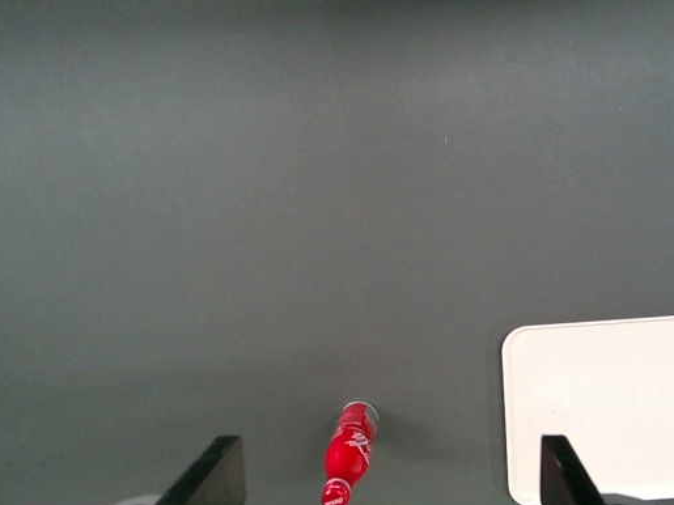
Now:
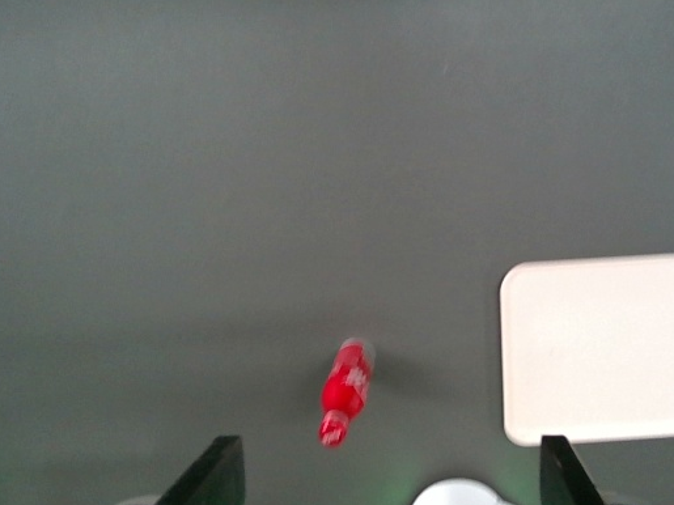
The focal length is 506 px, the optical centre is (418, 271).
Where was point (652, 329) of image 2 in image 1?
[654, 389]
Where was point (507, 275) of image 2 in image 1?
[508, 336]
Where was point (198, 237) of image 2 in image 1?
[207, 300]
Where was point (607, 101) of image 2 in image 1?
[601, 170]
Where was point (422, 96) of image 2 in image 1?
[424, 166]
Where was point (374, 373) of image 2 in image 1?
[378, 435]
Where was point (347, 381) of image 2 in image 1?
[350, 443]
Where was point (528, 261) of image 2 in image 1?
[528, 322]
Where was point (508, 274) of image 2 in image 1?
[509, 335]
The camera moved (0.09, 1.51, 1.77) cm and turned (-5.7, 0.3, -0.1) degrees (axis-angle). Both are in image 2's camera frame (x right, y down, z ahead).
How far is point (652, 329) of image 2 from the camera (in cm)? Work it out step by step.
Match in image 1: (654, 389)
Lens distortion: small
With the camera's turn undone = (654, 389) rotated by (5.7, -0.3, 0.1) degrees = (646, 337)
Shift in y = 337 - 329 = 8 px, too small to triangulate
Depth by eye ≈ 67.9 cm
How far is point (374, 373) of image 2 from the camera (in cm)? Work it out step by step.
Match in image 1: (378, 435)
Lens distortion: small
With the camera's turn undone = (378, 435) rotated by (5.7, -0.3, 0.1) degrees = (376, 381)
Shift in y = 381 - 373 = 8 px, too small to triangulate
Depth by eye ≈ 69.5 cm
